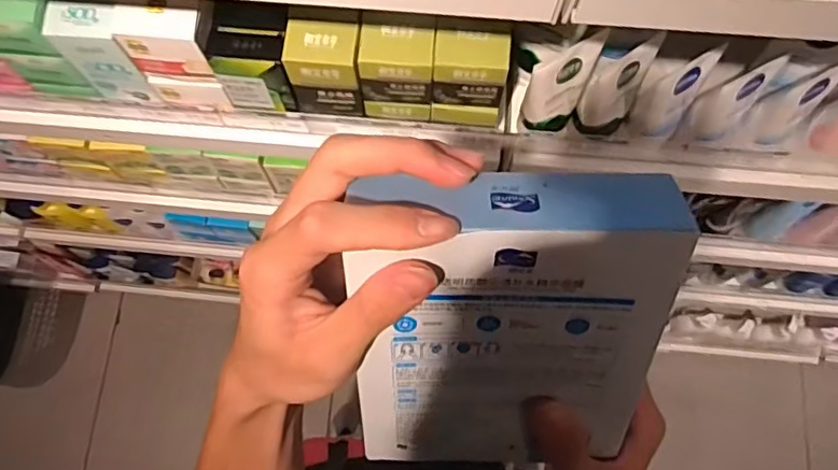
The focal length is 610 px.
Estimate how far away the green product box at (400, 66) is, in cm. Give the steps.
Endpoints: (395, 14), (395, 119)
Real span ≈ 9.6 cm
Span in pixels = 119 - 14 = 105 px
Distance from the camera = focal length × real span / span in pixels = 610 × 9.6 / 105 = 55.8 cm
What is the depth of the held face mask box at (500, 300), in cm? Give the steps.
Endpoints: (343, 266), (689, 266)
Real span ≈ 17.1 cm
Span in pixels = 689 - 343 = 346 px
Distance from the camera = focal length × real span / span in pixels = 610 × 17.1 / 346 = 30.1 cm
